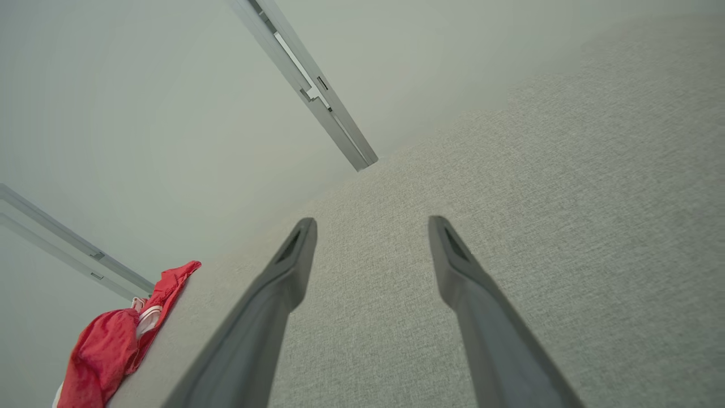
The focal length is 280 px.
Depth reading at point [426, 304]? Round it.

22 centimetres

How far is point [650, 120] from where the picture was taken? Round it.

22 centimetres

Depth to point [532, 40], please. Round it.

62 centimetres

